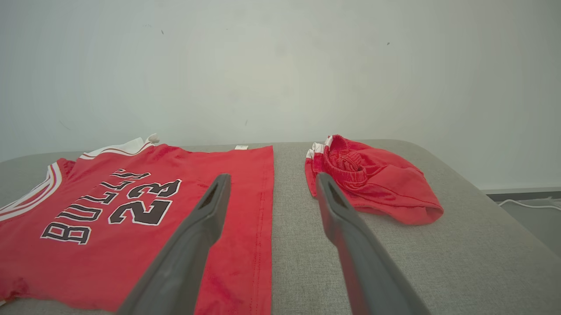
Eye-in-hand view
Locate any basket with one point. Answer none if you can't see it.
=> none
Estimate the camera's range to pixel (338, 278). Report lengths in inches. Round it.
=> ~8 in
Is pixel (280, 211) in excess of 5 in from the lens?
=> yes
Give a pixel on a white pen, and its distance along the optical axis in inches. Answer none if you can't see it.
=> none
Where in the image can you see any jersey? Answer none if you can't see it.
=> (87, 262)
